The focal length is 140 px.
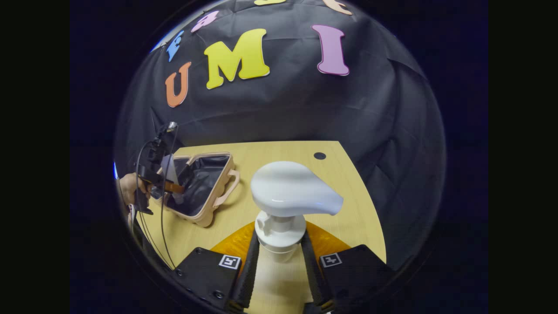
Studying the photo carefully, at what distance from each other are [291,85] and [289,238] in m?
0.680

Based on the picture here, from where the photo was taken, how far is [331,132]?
70.4 centimetres

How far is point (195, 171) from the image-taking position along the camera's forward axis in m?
0.561

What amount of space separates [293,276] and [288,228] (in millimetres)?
260

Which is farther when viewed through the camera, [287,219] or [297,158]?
[297,158]

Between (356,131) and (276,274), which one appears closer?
(276,274)

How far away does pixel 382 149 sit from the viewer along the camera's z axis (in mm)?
732

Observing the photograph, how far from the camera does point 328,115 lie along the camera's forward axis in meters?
0.643

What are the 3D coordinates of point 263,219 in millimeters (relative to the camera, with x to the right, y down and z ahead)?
(-11, 46, 111)

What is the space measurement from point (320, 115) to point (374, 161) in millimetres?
527

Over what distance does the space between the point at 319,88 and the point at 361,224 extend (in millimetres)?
654

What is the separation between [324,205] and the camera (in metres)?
0.077

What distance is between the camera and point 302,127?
69.7 cm

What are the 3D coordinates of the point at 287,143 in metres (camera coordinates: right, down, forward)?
(0.055, -0.157, 0.726)

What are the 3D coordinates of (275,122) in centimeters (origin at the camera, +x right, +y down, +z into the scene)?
(-0.8, -27.2, 69.2)

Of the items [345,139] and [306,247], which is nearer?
[306,247]

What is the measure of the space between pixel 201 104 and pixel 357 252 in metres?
0.874

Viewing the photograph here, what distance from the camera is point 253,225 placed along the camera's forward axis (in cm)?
13.3

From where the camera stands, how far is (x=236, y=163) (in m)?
0.616

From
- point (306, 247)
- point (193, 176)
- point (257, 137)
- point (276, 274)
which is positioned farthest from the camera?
point (257, 137)

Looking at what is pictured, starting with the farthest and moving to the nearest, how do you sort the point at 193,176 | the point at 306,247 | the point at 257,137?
the point at 257,137
the point at 193,176
the point at 306,247

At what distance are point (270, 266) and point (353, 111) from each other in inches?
31.78

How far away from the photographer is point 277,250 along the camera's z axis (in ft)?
0.366
